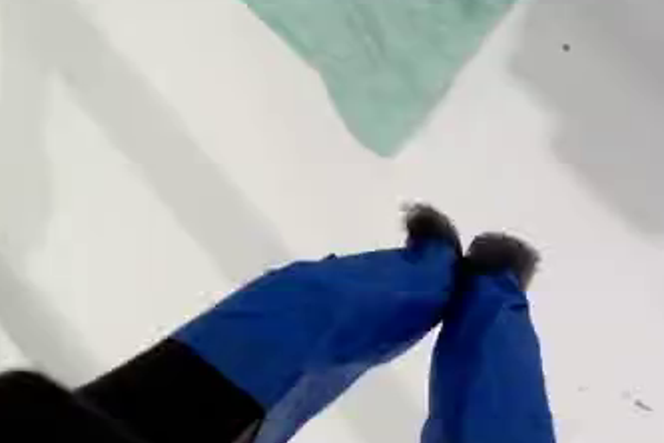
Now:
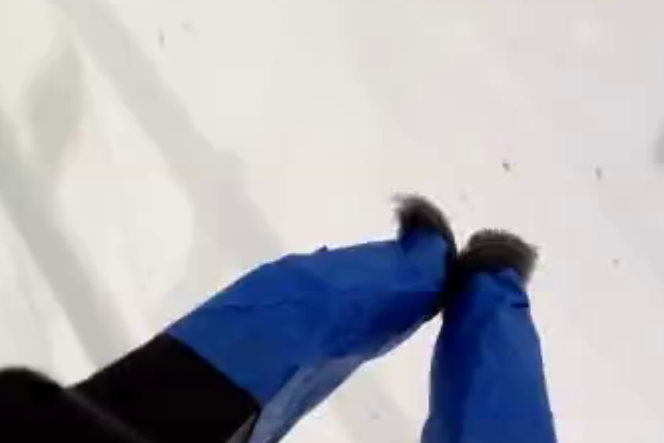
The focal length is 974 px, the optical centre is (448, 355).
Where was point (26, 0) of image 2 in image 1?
out of view
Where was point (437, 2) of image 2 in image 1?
out of view
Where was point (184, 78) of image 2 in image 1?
out of view
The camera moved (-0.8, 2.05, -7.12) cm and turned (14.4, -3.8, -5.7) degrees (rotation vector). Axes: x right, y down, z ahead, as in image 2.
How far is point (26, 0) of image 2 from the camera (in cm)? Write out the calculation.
Match in image 1: out of view, so can't triangulate
Estimated depth ~ 56.3 cm
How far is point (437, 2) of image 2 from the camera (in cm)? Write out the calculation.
Match in image 1: out of view, so can't triangulate
Estimated depth ~ 32.3 cm
